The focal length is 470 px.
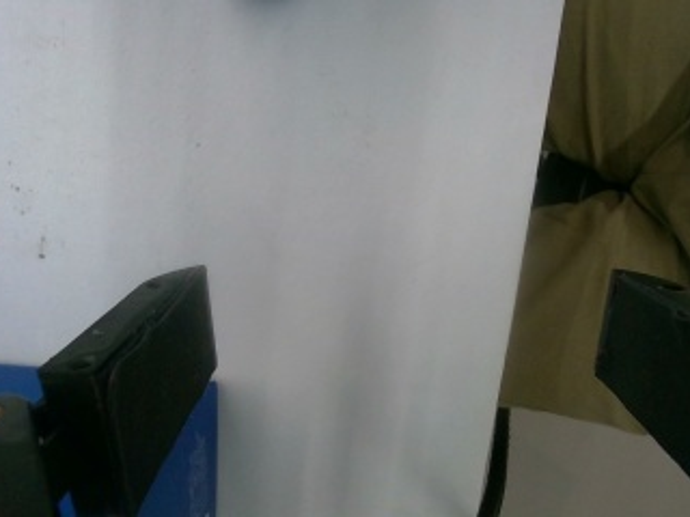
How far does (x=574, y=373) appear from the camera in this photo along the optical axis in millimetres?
303

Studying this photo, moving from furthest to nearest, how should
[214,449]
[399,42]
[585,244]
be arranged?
[585,244]
[214,449]
[399,42]

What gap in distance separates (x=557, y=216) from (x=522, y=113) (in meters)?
0.16

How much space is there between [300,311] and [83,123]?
0.13 meters

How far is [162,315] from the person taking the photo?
77 millimetres

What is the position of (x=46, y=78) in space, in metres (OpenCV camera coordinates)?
(-0.130, -0.078, 0.206)

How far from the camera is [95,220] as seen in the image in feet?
0.70

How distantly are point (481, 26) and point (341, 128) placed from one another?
2.93 inches

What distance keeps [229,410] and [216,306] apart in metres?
0.05

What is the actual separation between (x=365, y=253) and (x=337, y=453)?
0.10m

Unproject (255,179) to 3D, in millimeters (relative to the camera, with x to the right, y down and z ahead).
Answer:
(-40, -35, 211)

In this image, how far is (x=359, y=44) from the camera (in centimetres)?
20.2

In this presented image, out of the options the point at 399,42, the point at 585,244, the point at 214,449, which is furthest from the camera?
the point at 585,244

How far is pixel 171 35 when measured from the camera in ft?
0.67

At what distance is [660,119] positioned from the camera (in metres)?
0.30

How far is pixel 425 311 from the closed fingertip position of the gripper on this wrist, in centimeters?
11.0

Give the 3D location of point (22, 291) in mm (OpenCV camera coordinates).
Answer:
(-150, 16, 220)

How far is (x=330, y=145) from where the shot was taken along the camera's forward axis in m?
0.21

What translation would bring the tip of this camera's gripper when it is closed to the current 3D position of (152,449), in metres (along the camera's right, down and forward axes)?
(-0.043, 0.022, -0.040)

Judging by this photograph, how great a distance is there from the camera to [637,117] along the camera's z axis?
309 mm

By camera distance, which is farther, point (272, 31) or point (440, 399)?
point (440, 399)

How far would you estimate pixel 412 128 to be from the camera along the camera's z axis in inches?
8.14

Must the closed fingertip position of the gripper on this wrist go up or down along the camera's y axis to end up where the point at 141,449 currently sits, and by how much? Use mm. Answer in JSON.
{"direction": "down", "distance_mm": 21}

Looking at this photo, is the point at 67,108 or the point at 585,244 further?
the point at 585,244

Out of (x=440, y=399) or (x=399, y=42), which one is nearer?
(x=399, y=42)

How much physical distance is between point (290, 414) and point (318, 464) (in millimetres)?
29

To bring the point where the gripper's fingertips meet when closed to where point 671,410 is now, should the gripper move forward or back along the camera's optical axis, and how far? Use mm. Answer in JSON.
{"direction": "back", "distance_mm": 41}
